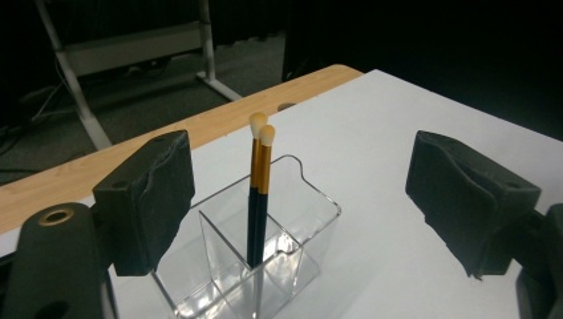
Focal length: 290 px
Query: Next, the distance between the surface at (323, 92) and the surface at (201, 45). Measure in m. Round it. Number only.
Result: 1.45
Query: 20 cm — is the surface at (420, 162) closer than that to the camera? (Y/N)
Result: Y
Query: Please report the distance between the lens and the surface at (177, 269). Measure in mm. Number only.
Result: 203
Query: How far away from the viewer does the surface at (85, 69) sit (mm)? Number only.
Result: 1420
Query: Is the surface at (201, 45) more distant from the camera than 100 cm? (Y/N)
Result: Y
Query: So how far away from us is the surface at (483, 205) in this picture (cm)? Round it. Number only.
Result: 7
